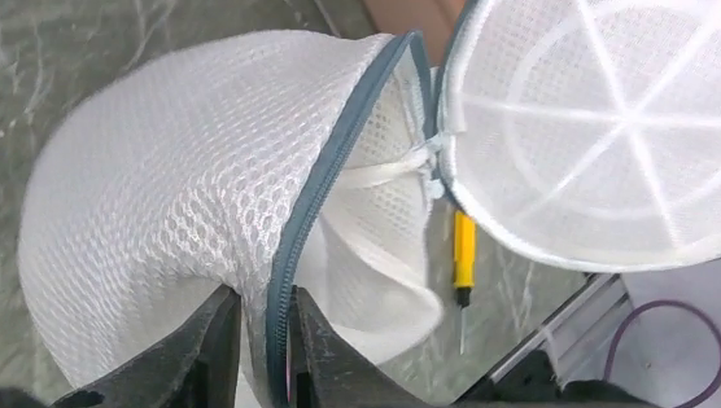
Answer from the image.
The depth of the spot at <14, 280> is 330 millimetres.
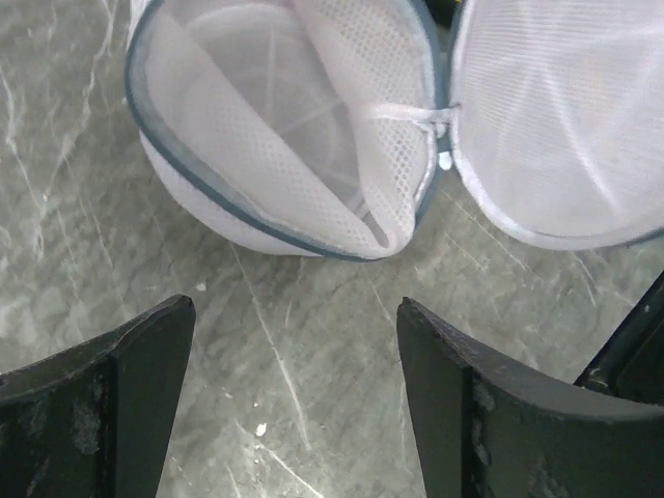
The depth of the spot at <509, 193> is 220 millimetres.
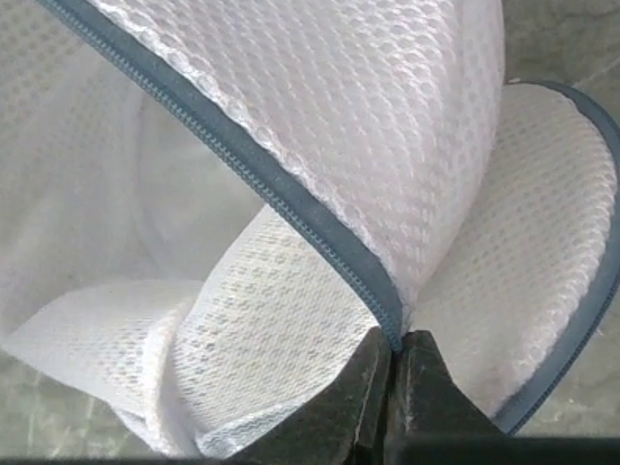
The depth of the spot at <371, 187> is 127 millimetres.
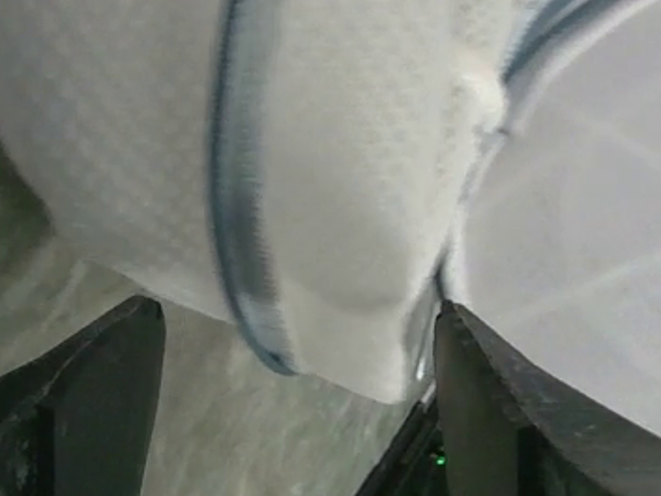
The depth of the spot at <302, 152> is 128 millimetres.
